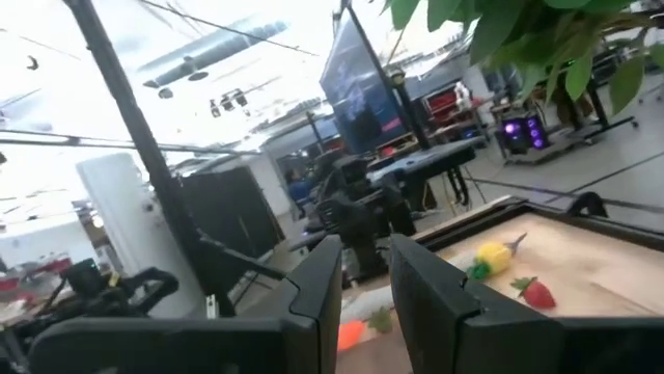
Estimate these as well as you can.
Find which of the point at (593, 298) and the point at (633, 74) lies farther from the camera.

The point at (593, 298).

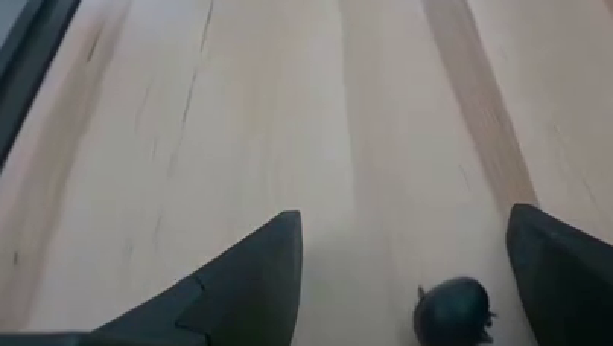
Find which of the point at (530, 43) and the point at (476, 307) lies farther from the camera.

The point at (530, 43).

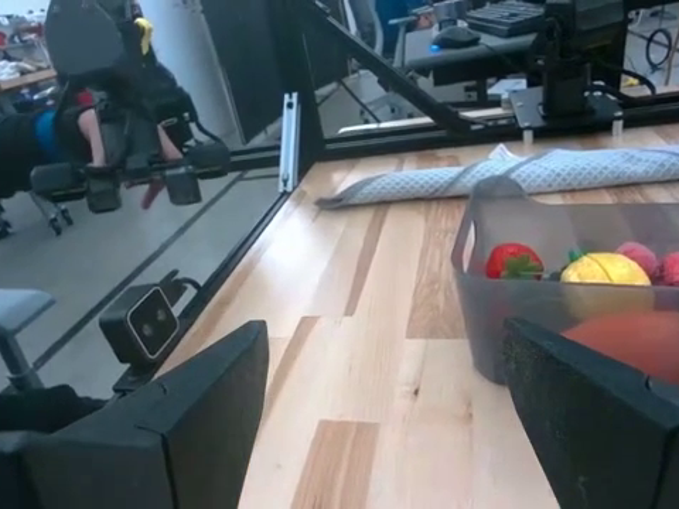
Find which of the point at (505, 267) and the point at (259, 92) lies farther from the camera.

The point at (259, 92).

